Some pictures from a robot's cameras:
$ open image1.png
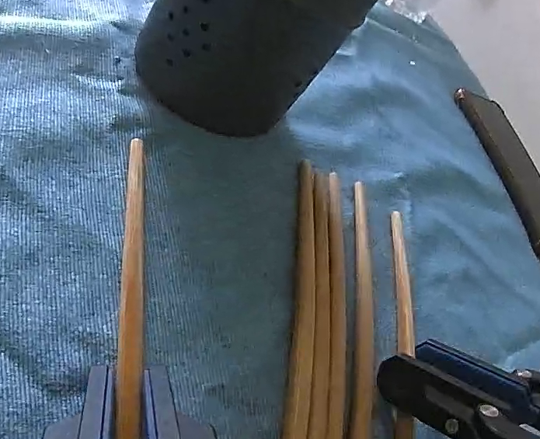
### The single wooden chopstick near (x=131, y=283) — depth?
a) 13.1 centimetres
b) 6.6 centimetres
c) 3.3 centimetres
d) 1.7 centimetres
a) 13.1 centimetres

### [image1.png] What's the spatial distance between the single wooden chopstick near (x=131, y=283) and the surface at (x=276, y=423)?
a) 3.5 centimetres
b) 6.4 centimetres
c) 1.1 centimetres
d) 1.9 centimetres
b) 6.4 centimetres

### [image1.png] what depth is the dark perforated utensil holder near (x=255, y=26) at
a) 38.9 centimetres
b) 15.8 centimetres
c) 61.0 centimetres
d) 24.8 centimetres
b) 15.8 centimetres

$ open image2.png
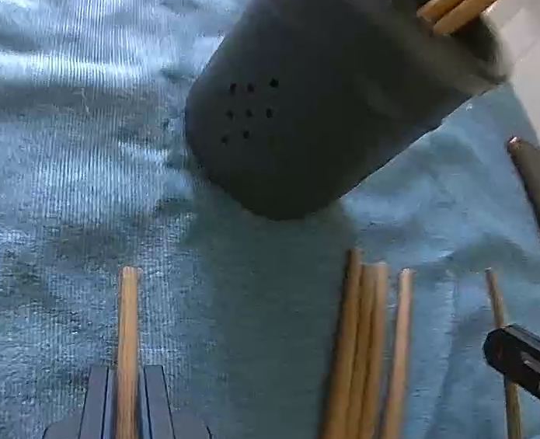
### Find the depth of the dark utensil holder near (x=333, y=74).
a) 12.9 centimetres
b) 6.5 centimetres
a) 12.9 centimetres

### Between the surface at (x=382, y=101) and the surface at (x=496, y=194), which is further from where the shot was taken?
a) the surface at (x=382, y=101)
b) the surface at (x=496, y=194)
b) the surface at (x=496, y=194)

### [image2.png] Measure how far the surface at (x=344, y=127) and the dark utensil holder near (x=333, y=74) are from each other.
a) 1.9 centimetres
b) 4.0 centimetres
a) 1.9 centimetres

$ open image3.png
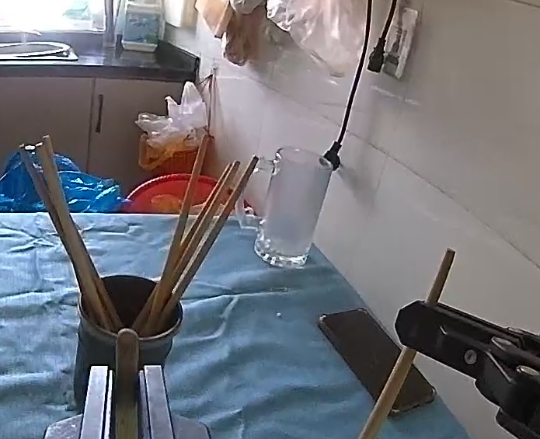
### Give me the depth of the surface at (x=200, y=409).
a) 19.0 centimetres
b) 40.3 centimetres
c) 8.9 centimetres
b) 40.3 centimetres

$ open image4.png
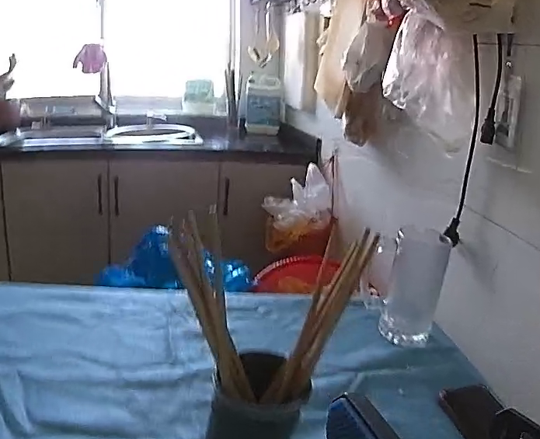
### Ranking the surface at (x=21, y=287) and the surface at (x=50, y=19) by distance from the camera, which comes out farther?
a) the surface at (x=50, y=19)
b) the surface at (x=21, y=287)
a) the surface at (x=50, y=19)

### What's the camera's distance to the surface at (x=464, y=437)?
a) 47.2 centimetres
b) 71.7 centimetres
a) 47.2 centimetres

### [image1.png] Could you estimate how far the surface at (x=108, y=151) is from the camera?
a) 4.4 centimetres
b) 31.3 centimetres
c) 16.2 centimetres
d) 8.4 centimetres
c) 16.2 centimetres

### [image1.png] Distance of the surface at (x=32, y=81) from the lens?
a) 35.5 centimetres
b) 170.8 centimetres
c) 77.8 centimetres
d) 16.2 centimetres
d) 16.2 centimetres

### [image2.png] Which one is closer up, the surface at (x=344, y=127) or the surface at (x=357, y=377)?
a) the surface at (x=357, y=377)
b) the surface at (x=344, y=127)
b) the surface at (x=344, y=127)

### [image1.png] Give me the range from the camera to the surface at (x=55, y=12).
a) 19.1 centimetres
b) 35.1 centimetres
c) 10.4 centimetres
a) 19.1 centimetres

